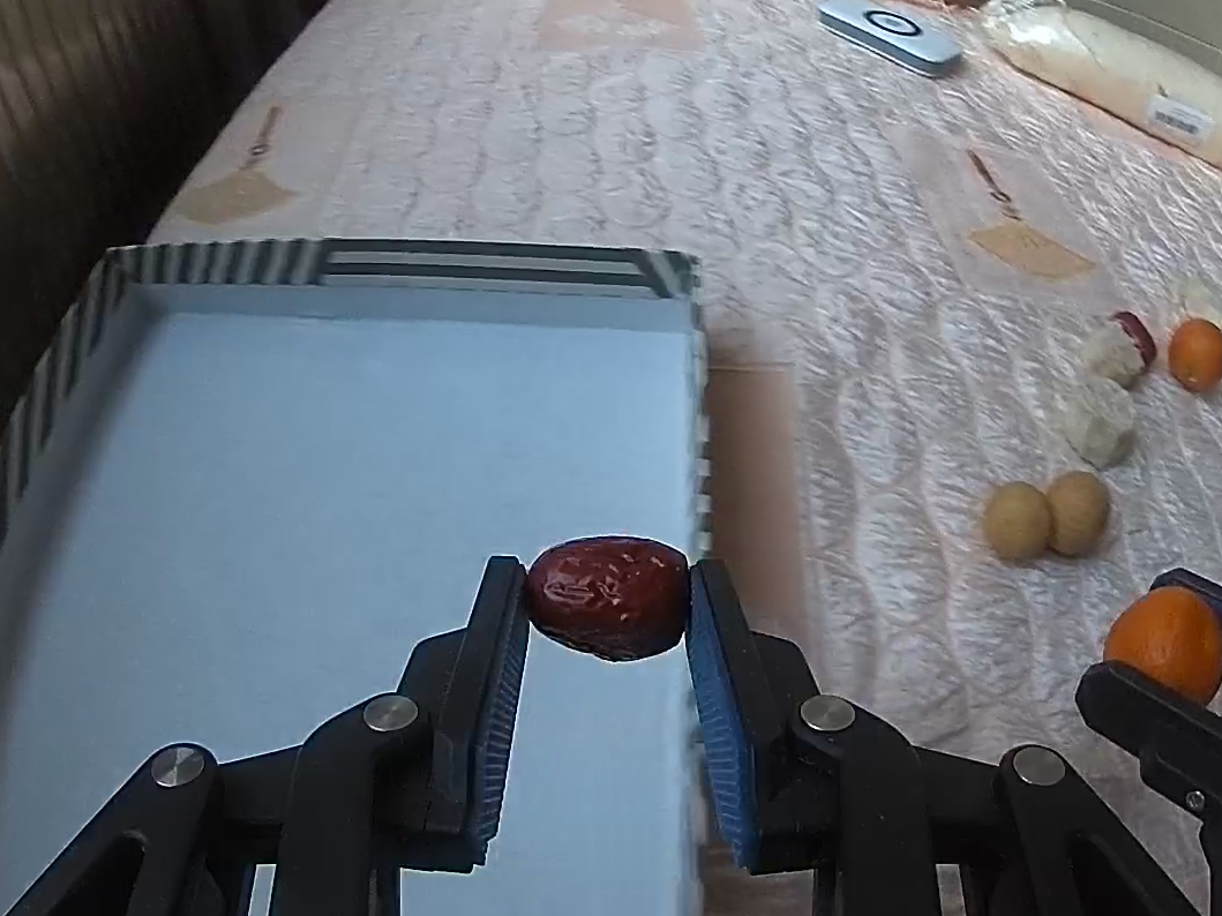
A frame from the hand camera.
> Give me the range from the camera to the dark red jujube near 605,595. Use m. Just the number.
0.109
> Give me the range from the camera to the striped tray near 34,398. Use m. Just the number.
0.184
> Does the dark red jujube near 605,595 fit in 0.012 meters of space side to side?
no
